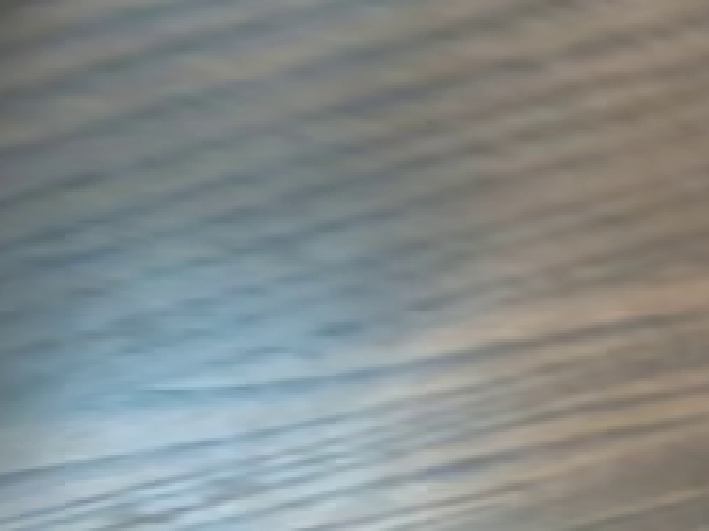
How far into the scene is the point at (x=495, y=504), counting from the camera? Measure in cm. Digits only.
21.5

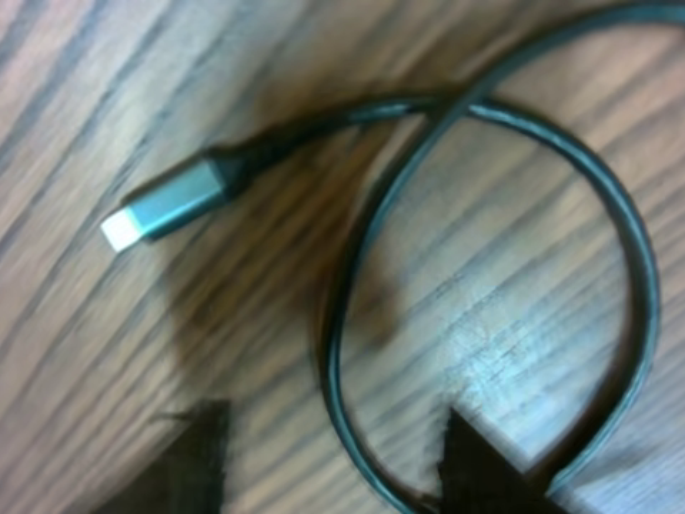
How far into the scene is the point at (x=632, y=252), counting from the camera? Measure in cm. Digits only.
10.9

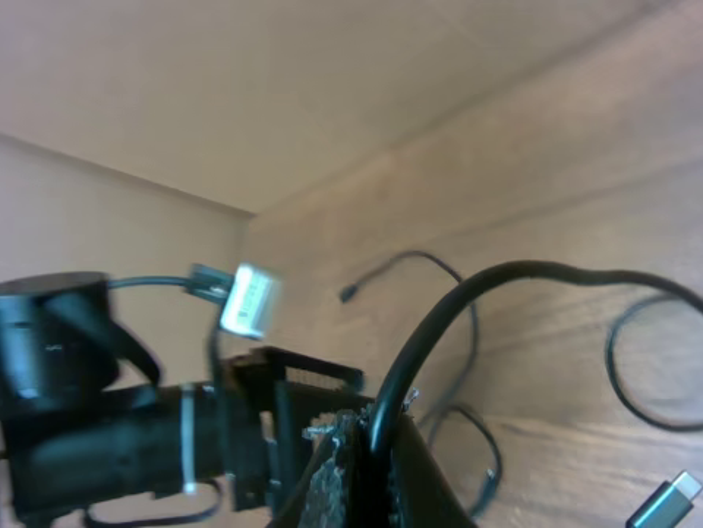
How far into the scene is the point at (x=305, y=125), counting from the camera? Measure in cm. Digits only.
68.6

